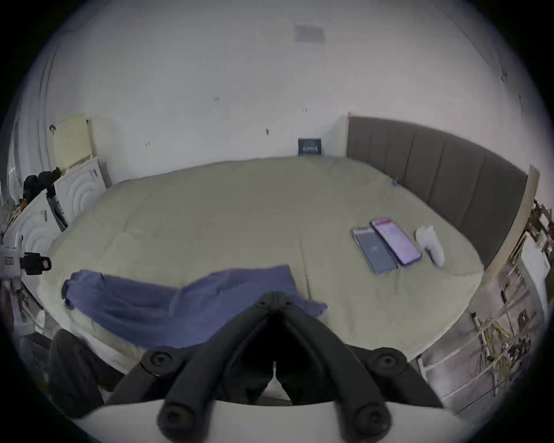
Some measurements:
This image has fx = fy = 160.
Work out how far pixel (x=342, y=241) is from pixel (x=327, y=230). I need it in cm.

5.5 cm

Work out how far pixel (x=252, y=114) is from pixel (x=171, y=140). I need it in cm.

64.8 cm

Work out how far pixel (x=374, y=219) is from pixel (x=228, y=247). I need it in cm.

44.8 cm

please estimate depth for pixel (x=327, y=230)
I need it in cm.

44.2 cm

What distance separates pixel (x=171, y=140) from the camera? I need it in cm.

98.7 cm

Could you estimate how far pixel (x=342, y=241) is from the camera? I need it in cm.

40.5 cm

